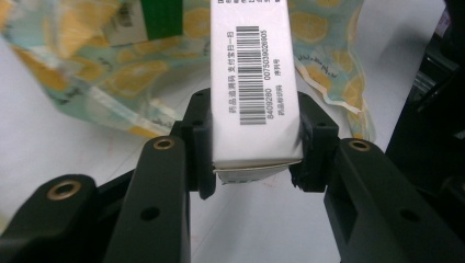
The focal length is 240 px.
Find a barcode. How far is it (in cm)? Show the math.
Pixel: (247, 33)
Opposite edges: (238, 76), (262, 74)
Apparent size = √((262 - 238)² + (76 - 74)²) = 24 px
Physical size ≈ 1.0 cm
Depth = focal length × physical size / apparent size = 240 × 1.0 / 24 = 10.0 cm
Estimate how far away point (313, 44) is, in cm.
28.4
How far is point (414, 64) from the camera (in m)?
0.309
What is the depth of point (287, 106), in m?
0.099
